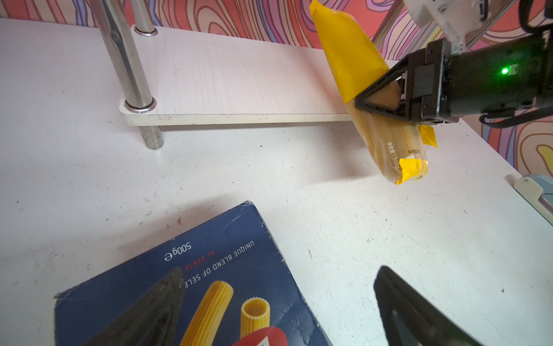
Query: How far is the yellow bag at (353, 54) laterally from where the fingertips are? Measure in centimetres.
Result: Right 10.6 cm
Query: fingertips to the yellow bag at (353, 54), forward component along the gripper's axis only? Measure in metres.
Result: 0.241 m
